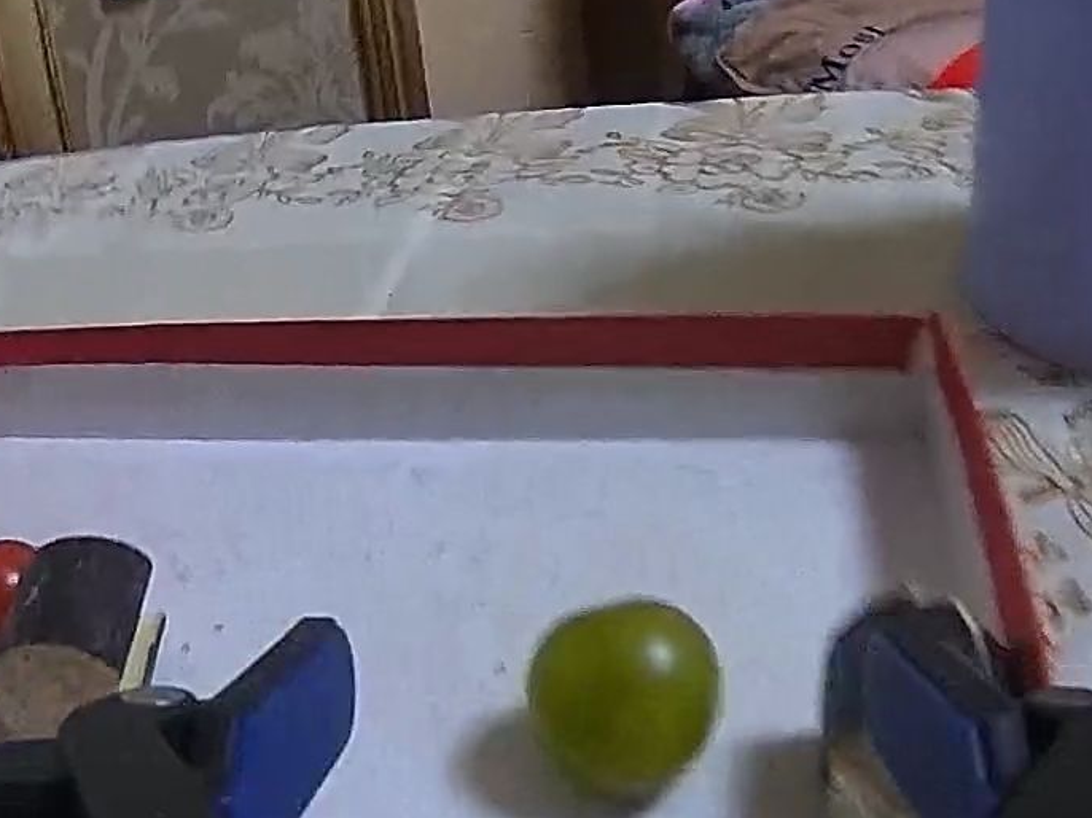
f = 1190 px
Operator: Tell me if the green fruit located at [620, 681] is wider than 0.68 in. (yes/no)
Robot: yes
